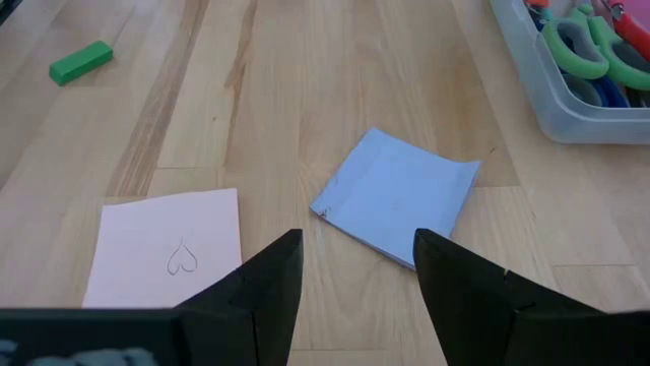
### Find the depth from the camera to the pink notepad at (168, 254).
170 mm

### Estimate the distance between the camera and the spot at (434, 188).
197 mm

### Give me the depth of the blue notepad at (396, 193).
196 mm

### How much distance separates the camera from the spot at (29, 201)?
201 mm

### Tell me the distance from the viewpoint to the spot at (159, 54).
274 mm

